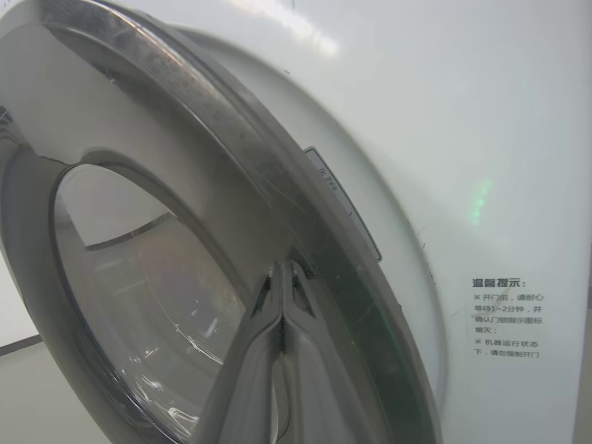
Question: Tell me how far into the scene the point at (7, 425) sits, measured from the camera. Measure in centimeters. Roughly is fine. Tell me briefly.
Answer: The point at (7, 425) lies at roughly 82 centimeters from the camera.

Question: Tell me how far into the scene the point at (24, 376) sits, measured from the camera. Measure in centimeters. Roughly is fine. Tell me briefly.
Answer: The point at (24, 376) lies at roughly 108 centimeters from the camera.

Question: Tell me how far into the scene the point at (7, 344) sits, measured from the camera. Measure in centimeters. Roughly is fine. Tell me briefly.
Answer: The point at (7, 344) lies at roughly 129 centimeters from the camera.

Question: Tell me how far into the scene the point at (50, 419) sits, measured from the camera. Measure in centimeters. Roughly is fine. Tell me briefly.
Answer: The point at (50, 419) lies at roughly 81 centimeters from the camera.

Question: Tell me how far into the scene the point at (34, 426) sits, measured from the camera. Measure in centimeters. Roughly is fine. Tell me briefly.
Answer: The point at (34, 426) lies at roughly 80 centimeters from the camera.

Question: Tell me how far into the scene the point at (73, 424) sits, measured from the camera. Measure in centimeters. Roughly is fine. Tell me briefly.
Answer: The point at (73, 424) lies at roughly 76 centimeters from the camera.

